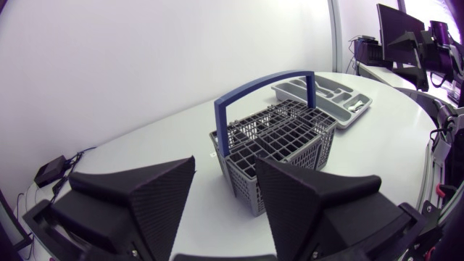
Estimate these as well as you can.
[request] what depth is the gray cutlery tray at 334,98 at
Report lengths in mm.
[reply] 501
